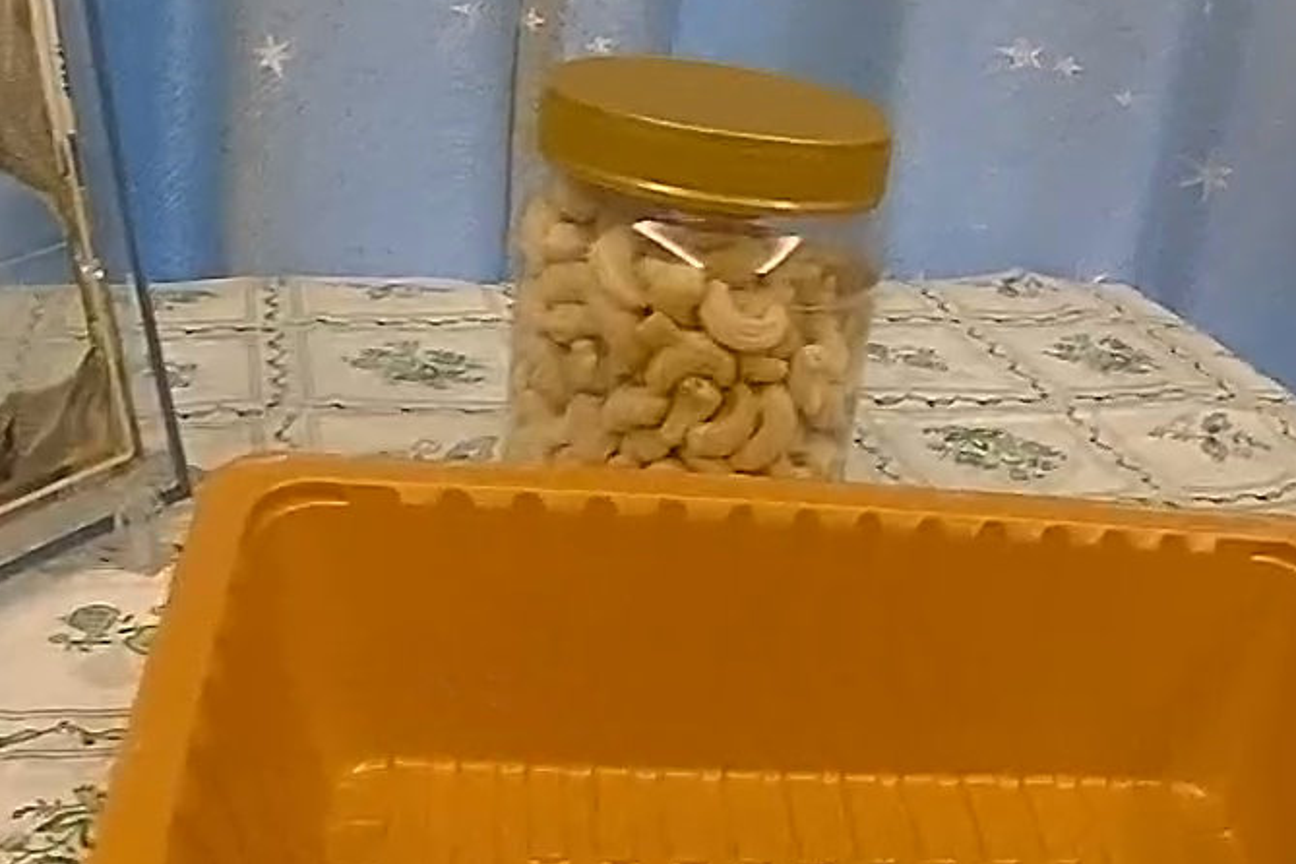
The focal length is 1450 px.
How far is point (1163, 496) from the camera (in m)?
0.498
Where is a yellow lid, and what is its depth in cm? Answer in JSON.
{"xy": [709, 138], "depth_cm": 33.5}
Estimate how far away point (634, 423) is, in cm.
36.9
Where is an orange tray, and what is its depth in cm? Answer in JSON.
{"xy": [613, 750], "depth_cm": 33.5}
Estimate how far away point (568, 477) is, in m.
0.314
